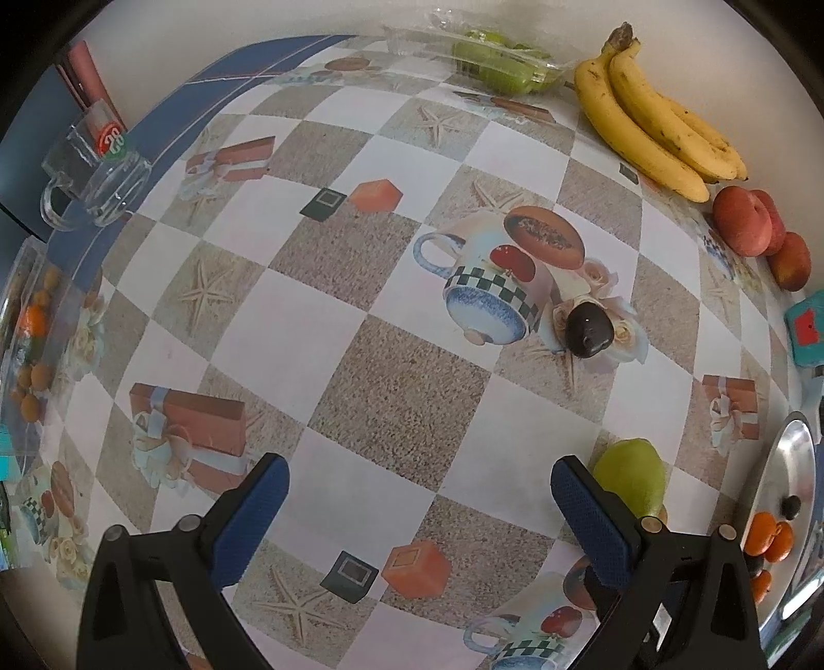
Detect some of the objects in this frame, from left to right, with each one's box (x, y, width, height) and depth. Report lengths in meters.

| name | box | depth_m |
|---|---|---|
| black olive | [565, 301, 49, 57] | 0.133 |
| green fruit | [592, 438, 73, 79] | 0.105 |

